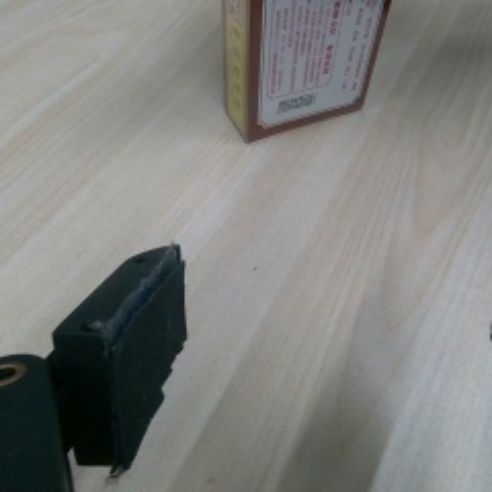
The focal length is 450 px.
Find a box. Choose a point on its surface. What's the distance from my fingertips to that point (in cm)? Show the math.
Where the fingertips would meet: at (339, 275), depth: about 11.4 cm
Box: at (302, 44), depth: about 15.8 cm
Ahead = object depth - fingertip depth = 15.8 - 11.4 = 4.4 cm
Right of the fingertips: about -0.9 cm
Down from the fingertips: about -8.0 cm
Straight-line distance = sqrt(ahead^2 + right^2 + down^2) = sqrt(4.4^2 + (-0.9)^2 + (-8.0)^2) = 9.2 cm
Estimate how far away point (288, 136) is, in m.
0.186
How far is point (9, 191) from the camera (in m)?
0.154
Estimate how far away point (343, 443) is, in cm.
12.4
